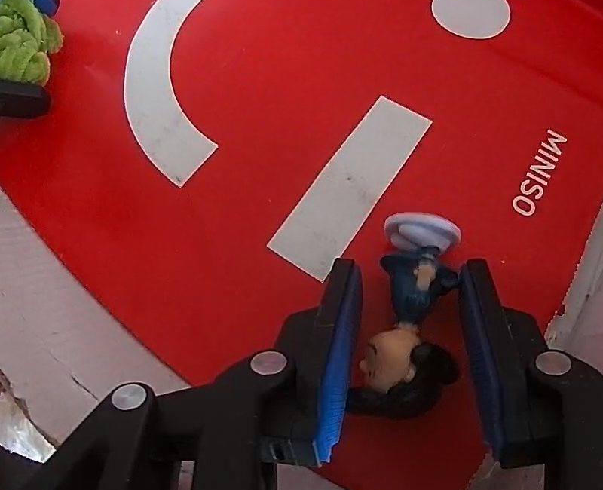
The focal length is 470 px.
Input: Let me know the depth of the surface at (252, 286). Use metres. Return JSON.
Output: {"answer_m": 0.136}
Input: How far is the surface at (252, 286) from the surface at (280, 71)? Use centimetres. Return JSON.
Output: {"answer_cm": 7.8}
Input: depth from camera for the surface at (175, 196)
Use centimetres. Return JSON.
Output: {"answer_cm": 14.8}
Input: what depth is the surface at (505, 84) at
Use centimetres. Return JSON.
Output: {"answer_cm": 14.7}
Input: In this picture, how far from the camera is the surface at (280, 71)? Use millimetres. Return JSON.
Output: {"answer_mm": 160}
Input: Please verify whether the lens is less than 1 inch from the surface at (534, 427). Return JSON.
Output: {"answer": false}
